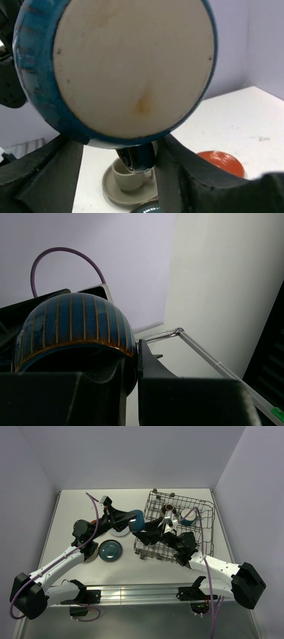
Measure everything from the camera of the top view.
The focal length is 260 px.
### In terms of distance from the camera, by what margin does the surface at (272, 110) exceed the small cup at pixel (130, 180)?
23.6 centimeters

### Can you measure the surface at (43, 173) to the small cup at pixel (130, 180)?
44.5 centimeters

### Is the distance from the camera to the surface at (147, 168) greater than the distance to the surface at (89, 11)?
yes

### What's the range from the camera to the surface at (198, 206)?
5.7 centimeters

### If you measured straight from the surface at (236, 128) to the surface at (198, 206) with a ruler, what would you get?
67.7 centimeters

